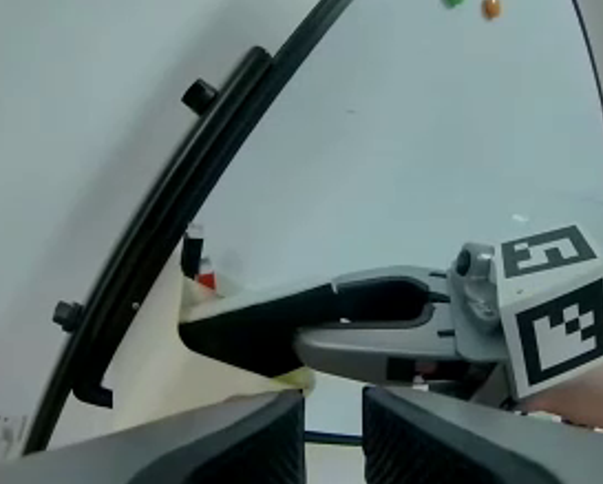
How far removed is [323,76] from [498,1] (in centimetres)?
31.3

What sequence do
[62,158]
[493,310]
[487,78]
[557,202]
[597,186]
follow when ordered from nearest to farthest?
[493,310]
[62,158]
[487,78]
[557,202]
[597,186]

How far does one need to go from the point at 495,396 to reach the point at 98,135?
319mm

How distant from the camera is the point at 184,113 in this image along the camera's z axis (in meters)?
0.24

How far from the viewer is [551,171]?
521mm

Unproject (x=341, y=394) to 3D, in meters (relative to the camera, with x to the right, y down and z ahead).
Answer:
(0.050, 0.198, 0.411)

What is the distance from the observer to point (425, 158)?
361 millimetres

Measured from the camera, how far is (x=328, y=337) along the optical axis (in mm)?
194

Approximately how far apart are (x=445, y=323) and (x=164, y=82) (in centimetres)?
25.8

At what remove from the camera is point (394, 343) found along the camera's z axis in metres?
0.18

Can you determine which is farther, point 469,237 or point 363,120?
point 469,237

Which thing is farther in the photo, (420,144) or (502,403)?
(420,144)

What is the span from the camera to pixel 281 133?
0.28m

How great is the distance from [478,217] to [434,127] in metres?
0.17

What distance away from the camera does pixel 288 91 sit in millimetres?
268

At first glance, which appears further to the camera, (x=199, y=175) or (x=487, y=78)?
(x=487, y=78)

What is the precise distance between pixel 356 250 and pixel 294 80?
0.592 ft

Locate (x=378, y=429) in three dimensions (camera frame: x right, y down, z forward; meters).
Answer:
(0.024, 0.061, 0.098)

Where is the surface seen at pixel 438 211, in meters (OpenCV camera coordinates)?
(0.170, -0.038, 0.396)

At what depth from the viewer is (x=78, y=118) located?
0.694 feet

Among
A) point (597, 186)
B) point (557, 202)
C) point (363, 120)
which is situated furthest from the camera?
point (597, 186)

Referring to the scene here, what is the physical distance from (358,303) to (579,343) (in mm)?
142

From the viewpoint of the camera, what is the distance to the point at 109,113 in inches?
8.65
